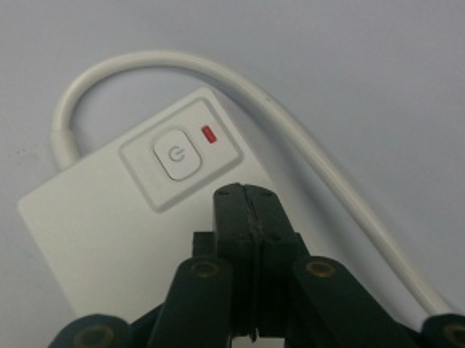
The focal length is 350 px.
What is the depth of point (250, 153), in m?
0.129
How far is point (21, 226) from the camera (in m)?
0.151
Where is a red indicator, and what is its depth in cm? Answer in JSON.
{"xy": [208, 132], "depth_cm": 12.8}
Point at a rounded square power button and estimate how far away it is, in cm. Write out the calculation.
Position in the image: (177, 155)
Edges: (164, 134), (190, 175)
Size in pixels = √((190 - 164)² + (175 - 134)²) = 49 px
Real size ≈ 1.8 cm
Distance from the camera = focal length · real size / size in pixels = 350 · 1.8 / 49 = 12.9 cm
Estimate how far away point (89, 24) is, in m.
0.161
